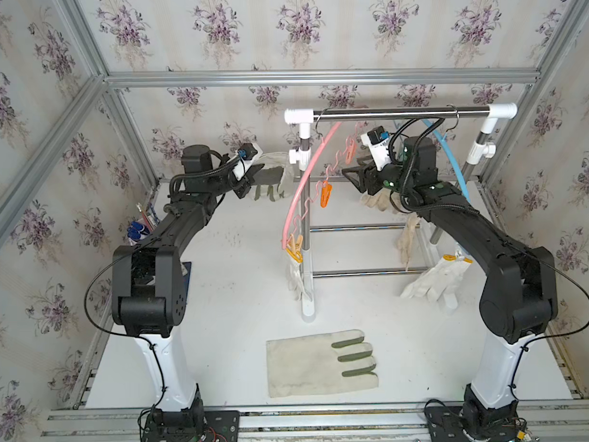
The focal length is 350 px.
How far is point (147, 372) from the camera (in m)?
0.589
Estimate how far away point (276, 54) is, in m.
0.951
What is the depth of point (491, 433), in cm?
69.3
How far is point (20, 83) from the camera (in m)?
0.701
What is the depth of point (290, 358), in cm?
86.0
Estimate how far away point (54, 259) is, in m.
0.803
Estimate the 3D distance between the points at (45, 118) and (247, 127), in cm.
52.9
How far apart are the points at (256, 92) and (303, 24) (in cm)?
23.7
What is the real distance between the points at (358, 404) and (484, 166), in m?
0.908
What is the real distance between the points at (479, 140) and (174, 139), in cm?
90.9
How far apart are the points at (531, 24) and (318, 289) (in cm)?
88.3
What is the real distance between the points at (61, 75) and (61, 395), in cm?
74.1
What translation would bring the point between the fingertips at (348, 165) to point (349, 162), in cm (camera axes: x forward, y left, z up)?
1.6, -0.4, 1.1
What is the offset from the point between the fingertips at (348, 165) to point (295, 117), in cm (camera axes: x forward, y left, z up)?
-23.1, 12.4, 5.8
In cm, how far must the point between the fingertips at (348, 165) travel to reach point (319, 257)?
28.4
